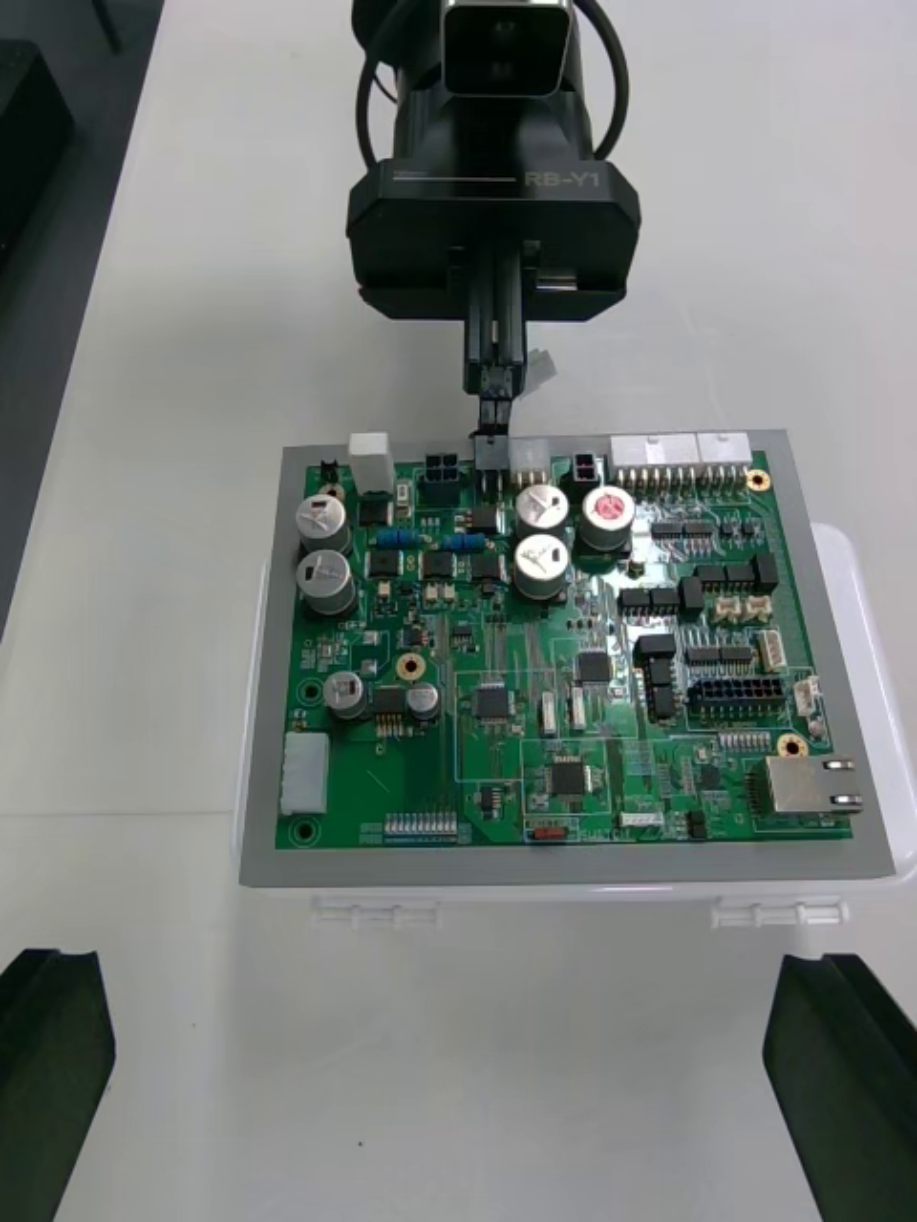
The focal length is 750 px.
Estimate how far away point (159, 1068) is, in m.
0.34
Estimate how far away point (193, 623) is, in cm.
43.3
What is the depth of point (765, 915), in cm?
26.9
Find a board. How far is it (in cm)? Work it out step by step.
Position in the image: (625, 739)
Edge pixels: (291, 657), (809, 648)
Apparent size = sqrt((809 - 291)**2 + (657 - 648)**2) = 518 px
Real size ~ 17.0 cm
Depth = focal length * real size / apparent size = 750 * 17.0 / 518 = 24.6 cm
